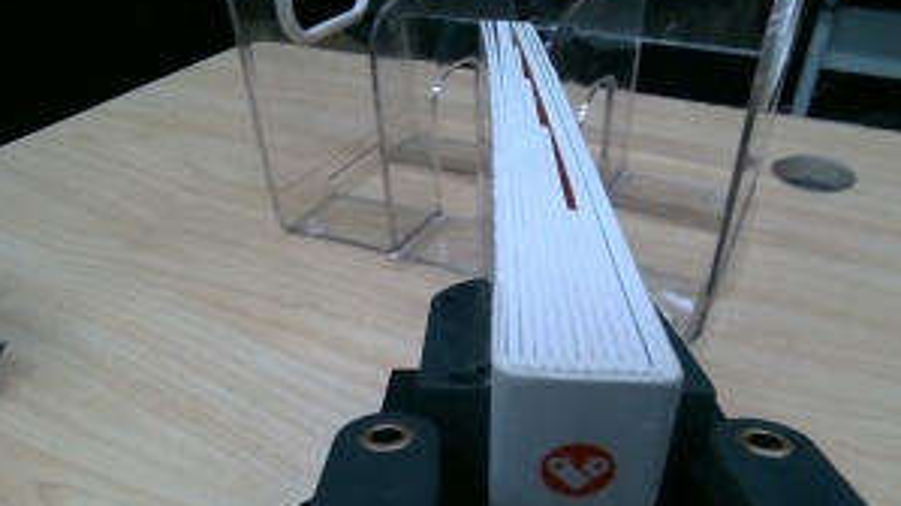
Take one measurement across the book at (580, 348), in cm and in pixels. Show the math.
True span: about 1.9 cm
Edge pixels: (494, 349), (671, 348)
Span in pixels = sqrt((671 - 494)^2 + (349 - 348)^2) = 177 px
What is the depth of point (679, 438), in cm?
7.8
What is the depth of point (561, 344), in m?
0.07
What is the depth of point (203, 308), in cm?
32.9
